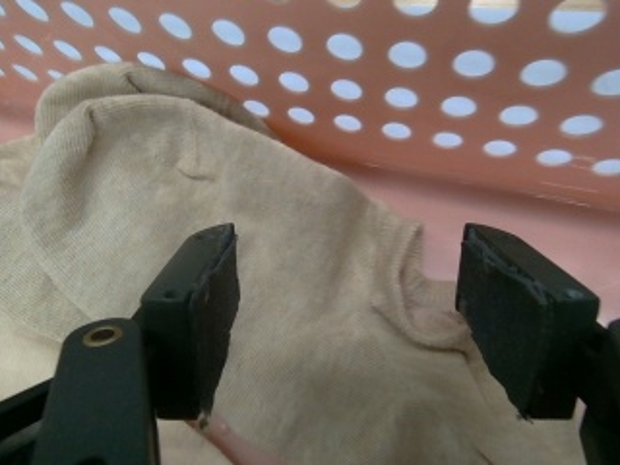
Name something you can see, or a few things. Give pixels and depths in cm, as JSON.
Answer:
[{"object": "beige sock", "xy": [293, 241], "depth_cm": 13.0}]

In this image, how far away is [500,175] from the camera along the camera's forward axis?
0.13 m

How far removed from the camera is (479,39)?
0.291 ft

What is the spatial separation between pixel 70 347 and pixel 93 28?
9.6cm

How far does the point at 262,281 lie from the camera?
131 mm

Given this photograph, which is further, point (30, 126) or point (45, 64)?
point (30, 126)

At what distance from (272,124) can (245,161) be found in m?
0.02

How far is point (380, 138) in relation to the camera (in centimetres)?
13.0

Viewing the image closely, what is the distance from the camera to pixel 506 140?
0.379ft

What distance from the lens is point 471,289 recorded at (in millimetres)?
87

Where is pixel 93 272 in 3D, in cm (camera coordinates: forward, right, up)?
(12.3, -6.3, -1.2)

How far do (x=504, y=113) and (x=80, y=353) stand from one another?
4.17 inches

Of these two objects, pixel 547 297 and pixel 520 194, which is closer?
pixel 547 297

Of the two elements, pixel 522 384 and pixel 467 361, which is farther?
pixel 467 361

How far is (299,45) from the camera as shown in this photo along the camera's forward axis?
104 mm

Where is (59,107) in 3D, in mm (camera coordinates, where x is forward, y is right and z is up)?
(122, -73, 36)

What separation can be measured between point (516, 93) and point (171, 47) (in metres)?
0.09

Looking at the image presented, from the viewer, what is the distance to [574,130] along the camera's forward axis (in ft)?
0.34
